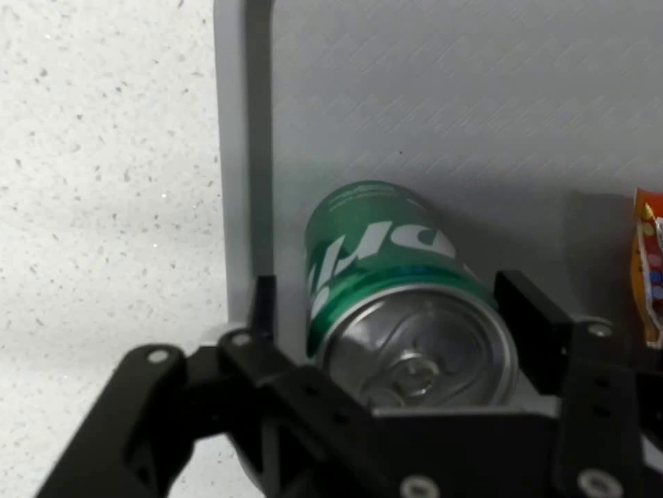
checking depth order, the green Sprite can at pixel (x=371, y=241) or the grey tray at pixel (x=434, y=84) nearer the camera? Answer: The green Sprite can
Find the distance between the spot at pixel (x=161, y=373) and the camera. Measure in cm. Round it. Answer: 10 cm
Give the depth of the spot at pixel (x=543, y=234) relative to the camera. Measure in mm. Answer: 236 mm
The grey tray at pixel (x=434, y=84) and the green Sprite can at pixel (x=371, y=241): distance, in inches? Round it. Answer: 4 in
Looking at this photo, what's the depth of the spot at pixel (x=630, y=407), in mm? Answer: 90 mm
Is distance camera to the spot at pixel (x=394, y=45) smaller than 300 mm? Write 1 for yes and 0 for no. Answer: 1
